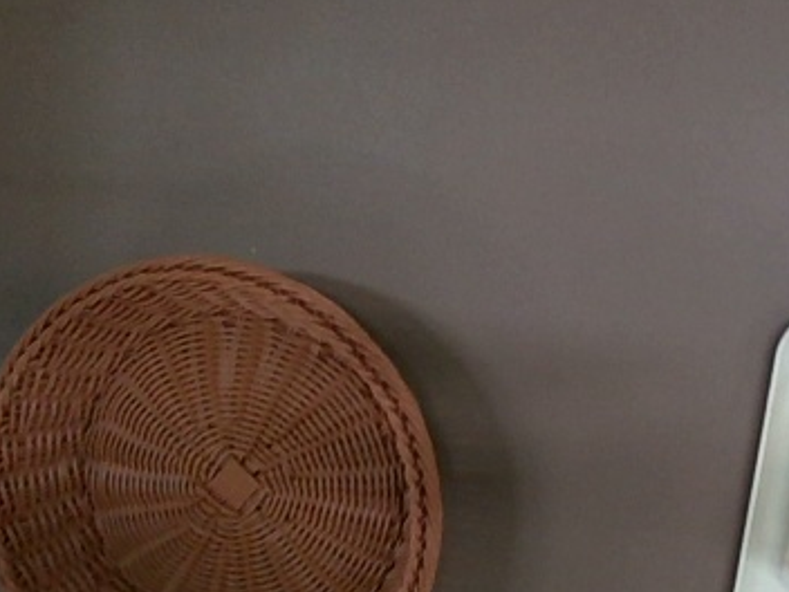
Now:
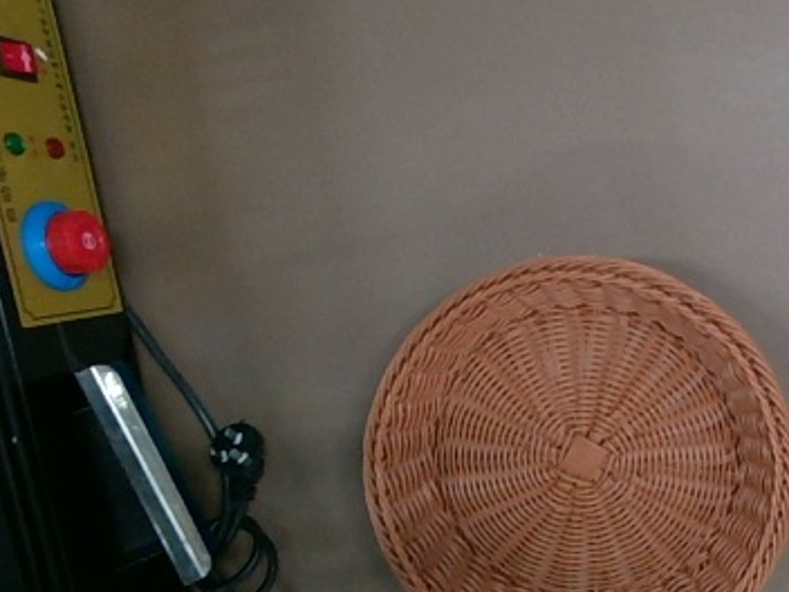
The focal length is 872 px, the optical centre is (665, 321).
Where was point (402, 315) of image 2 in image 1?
[94, 272]
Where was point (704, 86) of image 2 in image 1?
[472, 118]
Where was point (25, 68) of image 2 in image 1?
out of view
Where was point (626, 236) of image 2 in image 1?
[348, 257]
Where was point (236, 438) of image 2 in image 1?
out of view
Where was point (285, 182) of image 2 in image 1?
[5, 94]
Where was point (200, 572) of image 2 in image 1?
out of view
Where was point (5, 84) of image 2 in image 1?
out of view
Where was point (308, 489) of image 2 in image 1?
out of view
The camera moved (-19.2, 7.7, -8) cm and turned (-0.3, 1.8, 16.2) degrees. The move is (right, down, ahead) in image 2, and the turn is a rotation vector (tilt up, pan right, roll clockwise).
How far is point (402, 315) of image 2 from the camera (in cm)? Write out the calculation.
In image 1: (94, 272)
Lens distortion: small
With the camera's turn undone = (94, 272) rotated by (0.3, -1.8, -16.2) degrees = (63, 435)
Shift in x = 63 - 402 = -339 px
Pixels from centre = 63 - 665 = -602 px
Depth = (focal length · move right - pixels from centre · move ahead) / shift = (872 · (-19.2) - (-602) · (-8)) / (-339) = (-16742.4 - 4816) / (-339) = -21558.4 / (-339) = 63.6 cm
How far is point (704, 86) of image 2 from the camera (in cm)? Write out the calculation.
In image 1: (472, 118)
Lens distortion: small
With the camera's turn undone = (472, 118) rotated by (0.3, -1.8, -16.2) degrees = (393, 178)
Shift in x = 393 - 704 = -311 px
Pixels from centre = 393 - 665 = -272 px
Depth = (focal length · move right - pixels from centre · move ahead) / shift = (872 · (-19.2) - (-272) · (-8)) / (-311) = (-16742.4 - 2176) / (-311) = -18918.4 / (-311) = 60.8 cm
